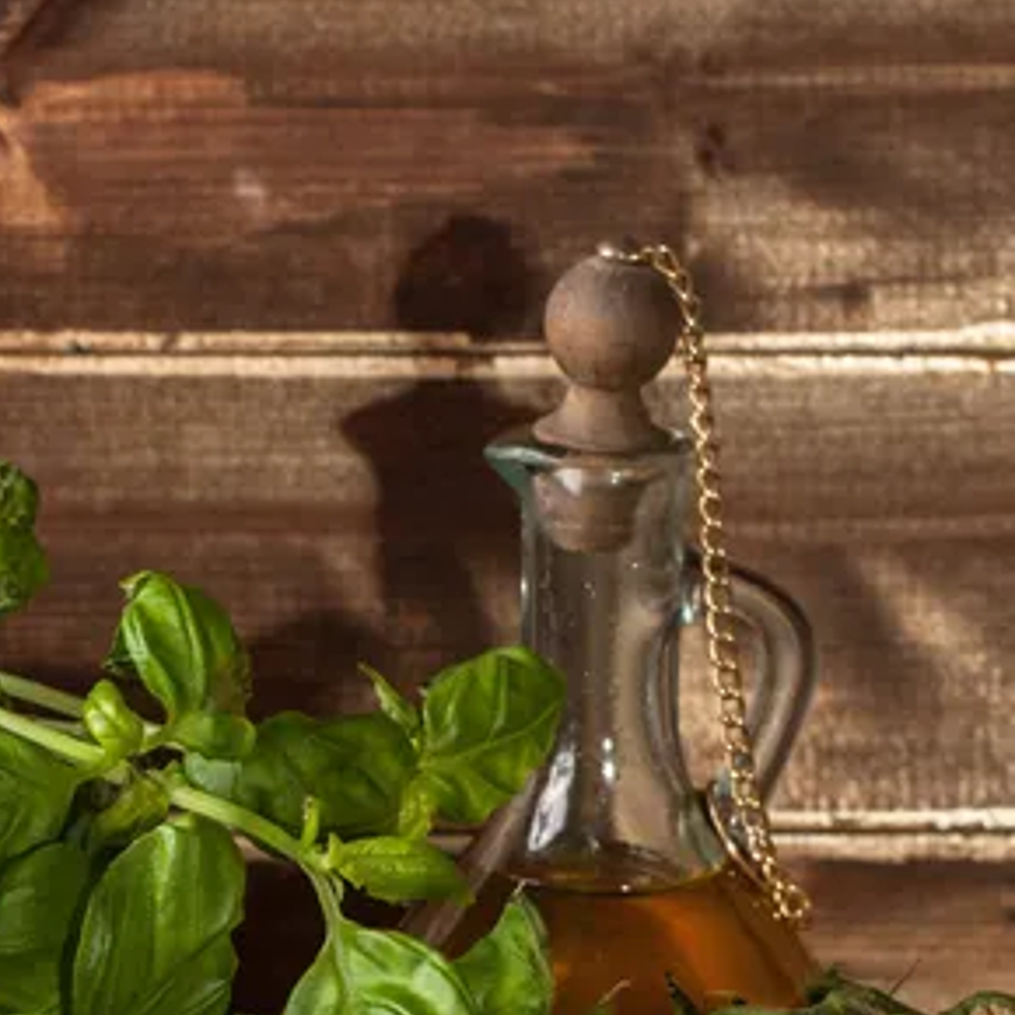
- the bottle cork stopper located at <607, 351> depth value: 26.7 inches
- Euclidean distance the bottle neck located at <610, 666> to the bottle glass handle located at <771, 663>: 1.8 inches
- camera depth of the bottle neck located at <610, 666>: 27.4 inches
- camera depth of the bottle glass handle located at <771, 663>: 28.7 inches
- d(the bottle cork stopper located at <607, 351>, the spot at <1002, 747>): 5.4 inches
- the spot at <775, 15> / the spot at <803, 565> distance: 4.0 inches
